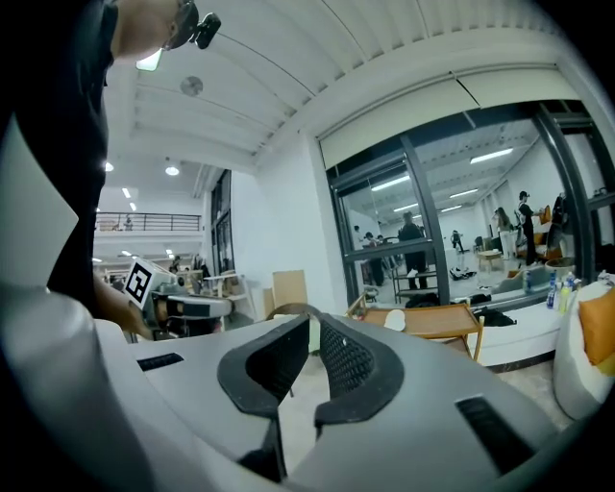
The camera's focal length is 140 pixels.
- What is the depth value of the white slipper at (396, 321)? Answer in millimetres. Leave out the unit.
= 679
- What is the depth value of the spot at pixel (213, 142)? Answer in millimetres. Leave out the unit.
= 1665
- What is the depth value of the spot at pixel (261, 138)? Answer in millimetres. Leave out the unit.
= 1854
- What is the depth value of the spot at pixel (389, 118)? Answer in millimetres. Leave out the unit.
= 1063
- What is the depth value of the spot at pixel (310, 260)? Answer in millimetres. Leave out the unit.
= 1473
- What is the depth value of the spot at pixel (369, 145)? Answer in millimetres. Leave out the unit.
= 1231
